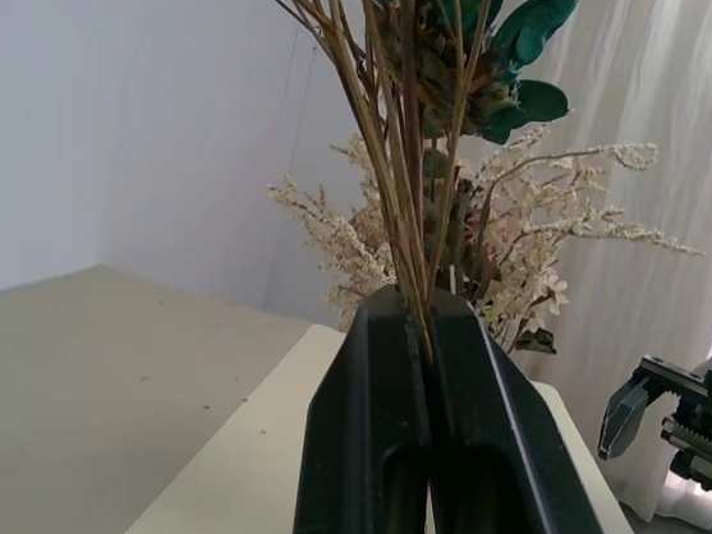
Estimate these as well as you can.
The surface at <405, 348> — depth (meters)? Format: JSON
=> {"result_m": 0.071}
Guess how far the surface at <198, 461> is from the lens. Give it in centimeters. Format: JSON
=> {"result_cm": 41.4}
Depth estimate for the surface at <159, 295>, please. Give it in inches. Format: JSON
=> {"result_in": 31.3}
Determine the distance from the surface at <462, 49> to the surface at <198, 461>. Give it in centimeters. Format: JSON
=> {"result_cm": 41.0}
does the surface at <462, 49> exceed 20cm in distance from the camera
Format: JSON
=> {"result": false}
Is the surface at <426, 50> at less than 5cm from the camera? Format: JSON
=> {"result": false}
